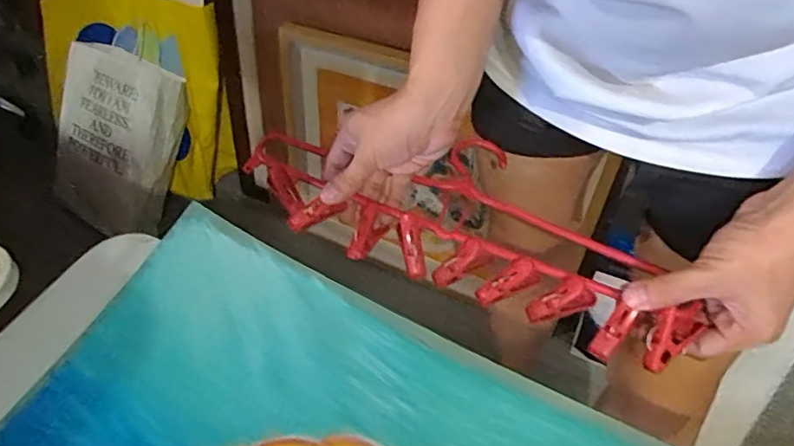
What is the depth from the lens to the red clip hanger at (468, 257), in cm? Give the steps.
Edges: (260, 140), (709, 324)
Physical span across the line of sight ≈ 42.1 cm
Span in the image = √((709 − 260)² + (324 − 140)²) = 485 px
Focal length ≈ 570 px
Distance from the camera = focal length × physical span / span in the image = 570 × 42.1 / 485 = 49.5 cm
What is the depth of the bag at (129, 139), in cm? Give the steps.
Edges: (112, 45), (112, 236)
Physical span across the line of sight ≈ 43.7 cm
Span in the image = 236 − 45 = 191 px
Distance from the camera = focal length × physical span / span in the image = 570 × 43.7 / 191 = 130.4 cm
